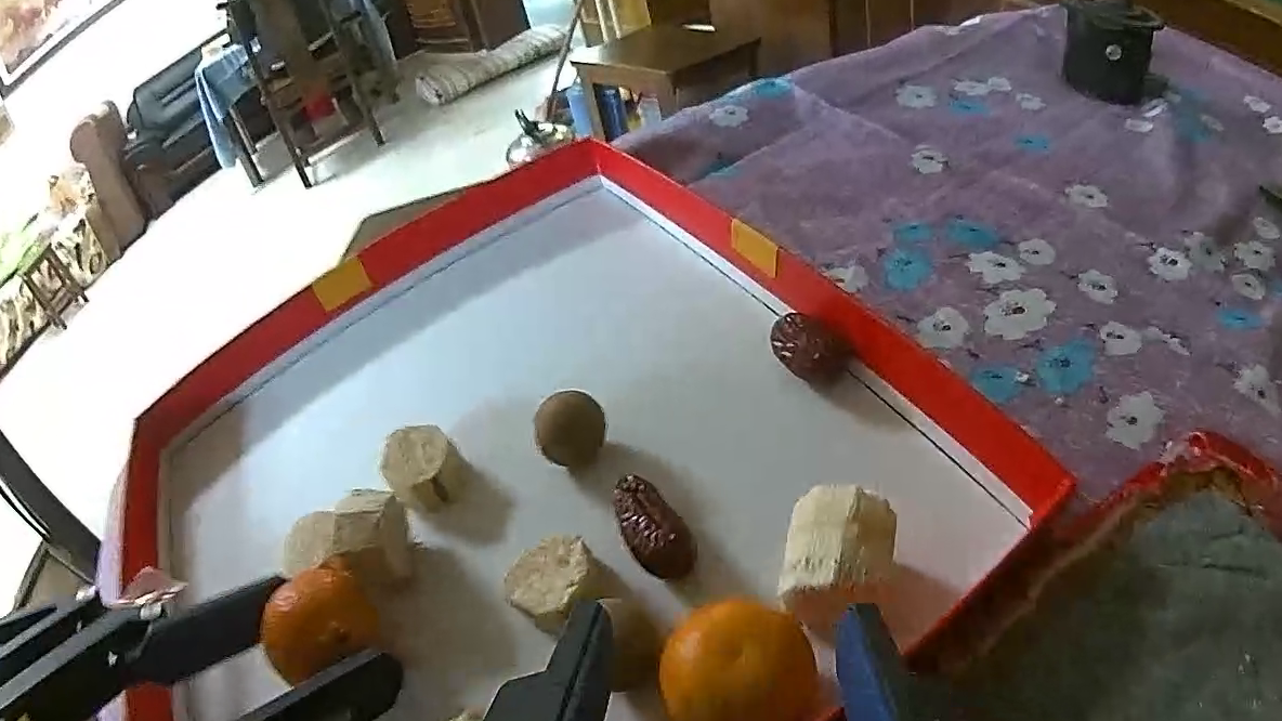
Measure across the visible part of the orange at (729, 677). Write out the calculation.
True span ≈ 3.4 cm
Endpoints: (660, 691), (814, 660)
Apparent span = √((814 − 660)² + (691 − 660)²) = 157 px
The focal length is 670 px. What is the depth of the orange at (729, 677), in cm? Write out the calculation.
Depth = focal length × true span ÷ apparent span = 670 × 3.4 ÷ 157 = 14.5 cm
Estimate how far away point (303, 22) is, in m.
1.91
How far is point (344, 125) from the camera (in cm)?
264.4
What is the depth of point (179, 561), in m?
0.20
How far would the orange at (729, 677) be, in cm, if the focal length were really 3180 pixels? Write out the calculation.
Depth = focal length × true span ÷ apparent span = 3180 × 3.4 ÷ 157 = 68.9 cm
